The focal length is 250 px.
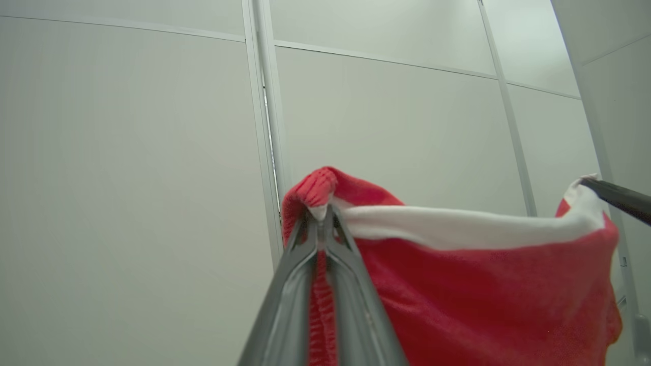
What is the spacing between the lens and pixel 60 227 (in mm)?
433

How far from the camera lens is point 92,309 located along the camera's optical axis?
436mm

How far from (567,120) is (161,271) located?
67.96 inches

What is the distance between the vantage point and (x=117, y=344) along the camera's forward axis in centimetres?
44.4

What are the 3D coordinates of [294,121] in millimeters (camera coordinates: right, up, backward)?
(-85, 193, -661)

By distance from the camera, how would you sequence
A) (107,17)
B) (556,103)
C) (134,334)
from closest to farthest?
(134,334), (107,17), (556,103)

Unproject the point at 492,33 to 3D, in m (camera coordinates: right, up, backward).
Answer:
(0.698, 0.680, -1.019)

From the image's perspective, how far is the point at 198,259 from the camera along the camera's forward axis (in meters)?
0.525

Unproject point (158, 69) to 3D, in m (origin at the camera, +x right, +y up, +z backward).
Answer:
(-0.376, 0.279, -0.543)

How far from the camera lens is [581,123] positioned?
3.944 ft

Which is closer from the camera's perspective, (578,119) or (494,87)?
(494,87)

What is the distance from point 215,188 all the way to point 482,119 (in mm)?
1022

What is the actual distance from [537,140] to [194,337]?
141.4 centimetres

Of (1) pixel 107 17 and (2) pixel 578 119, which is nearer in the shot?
(1) pixel 107 17

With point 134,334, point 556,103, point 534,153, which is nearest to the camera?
point 134,334

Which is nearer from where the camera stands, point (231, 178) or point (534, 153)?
point (231, 178)

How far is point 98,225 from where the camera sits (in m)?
0.460

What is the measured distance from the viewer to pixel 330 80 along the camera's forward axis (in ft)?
2.376

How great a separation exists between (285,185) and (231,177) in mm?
128

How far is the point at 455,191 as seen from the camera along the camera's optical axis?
2.857 feet

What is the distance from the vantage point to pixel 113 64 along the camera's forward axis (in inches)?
19.91

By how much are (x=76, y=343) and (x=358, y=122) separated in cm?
79.9

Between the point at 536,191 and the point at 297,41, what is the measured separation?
3.542ft
